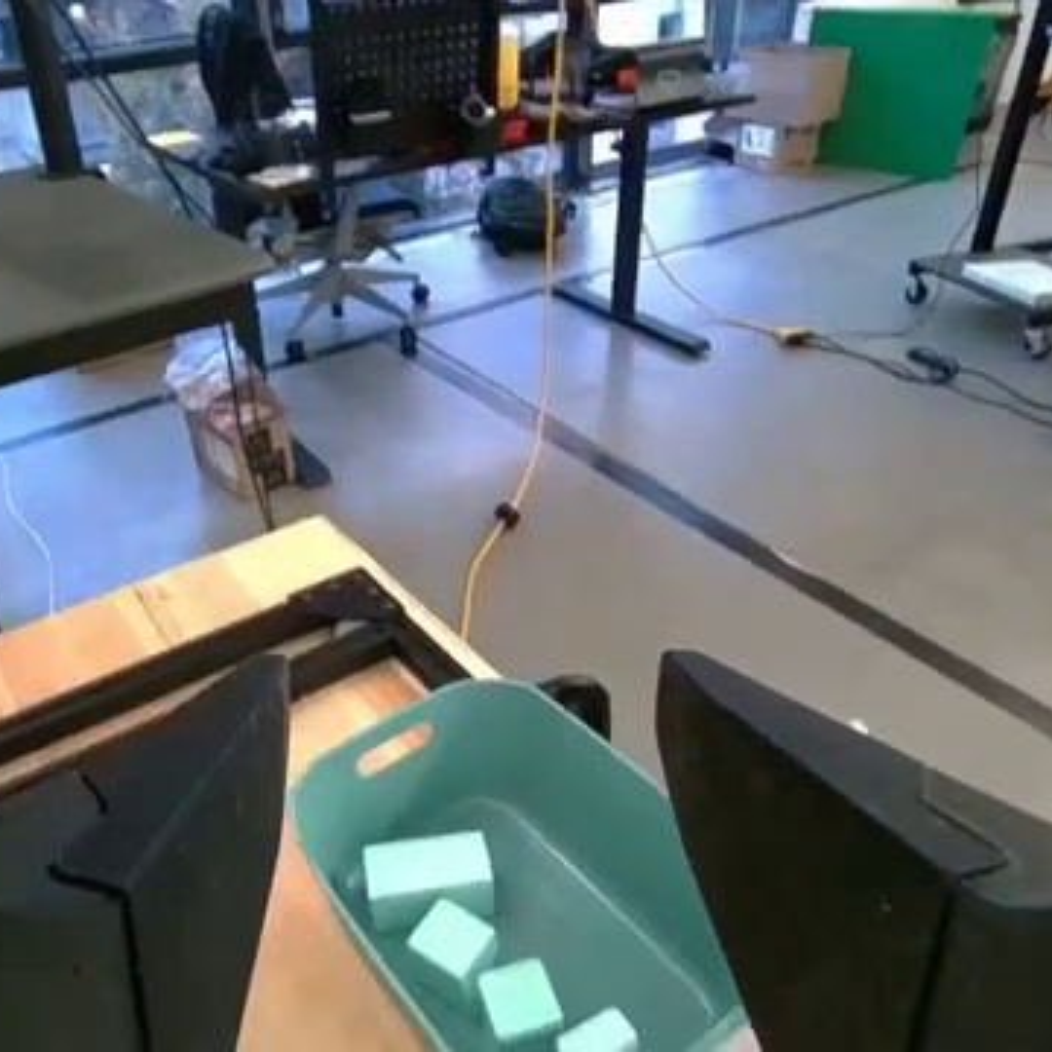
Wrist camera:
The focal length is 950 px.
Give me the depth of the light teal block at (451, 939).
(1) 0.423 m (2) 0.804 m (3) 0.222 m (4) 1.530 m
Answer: (1)
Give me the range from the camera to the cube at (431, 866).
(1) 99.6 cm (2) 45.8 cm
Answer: (2)
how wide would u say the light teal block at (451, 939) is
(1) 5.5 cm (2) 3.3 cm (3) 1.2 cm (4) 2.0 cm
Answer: (2)
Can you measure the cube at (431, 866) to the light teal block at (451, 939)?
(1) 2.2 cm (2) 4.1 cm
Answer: (2)
